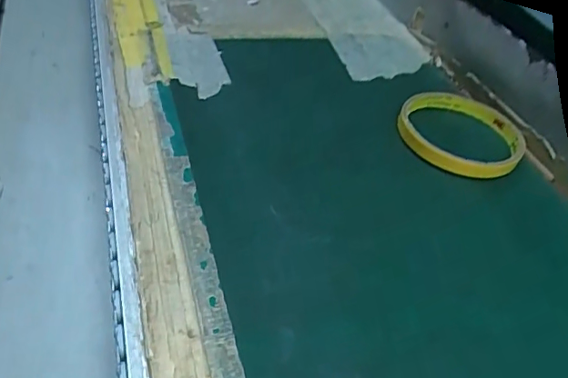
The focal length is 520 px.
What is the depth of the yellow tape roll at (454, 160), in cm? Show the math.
Endpoints: (399, 111), (521, 160)
Real span: about 8.9 cm
Span in pixels = sqrt((521 - 399)^2 + (160 - 111)^2) = 131 px
Distance = focal length * real span / span in pixels = 520 * 8.9 / 131 = 35.3 cm
